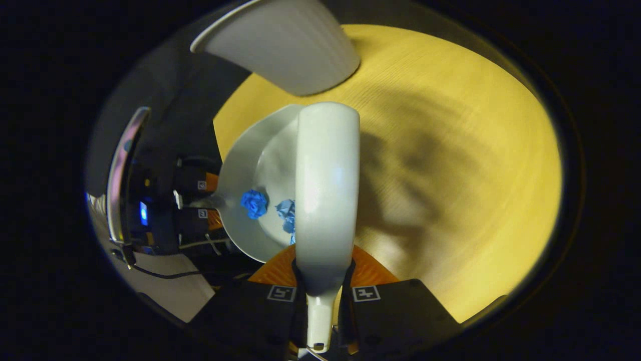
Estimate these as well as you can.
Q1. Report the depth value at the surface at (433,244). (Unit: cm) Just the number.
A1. 14.9

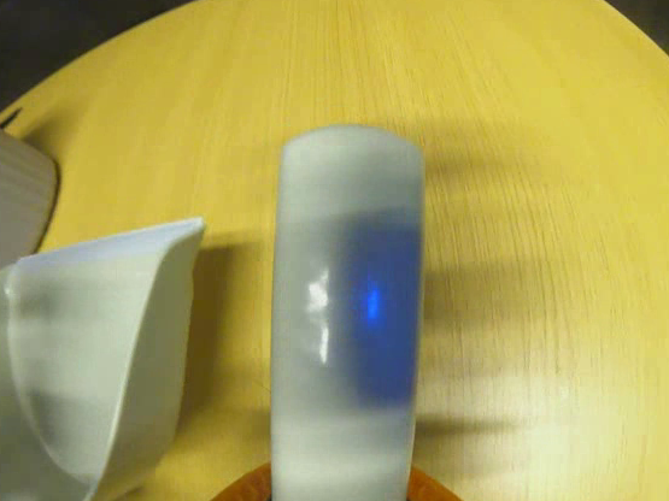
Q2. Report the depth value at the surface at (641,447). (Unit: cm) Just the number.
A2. 12.8

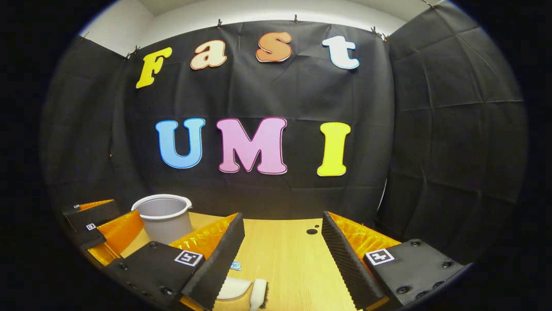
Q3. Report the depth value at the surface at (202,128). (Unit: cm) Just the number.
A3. 79.4

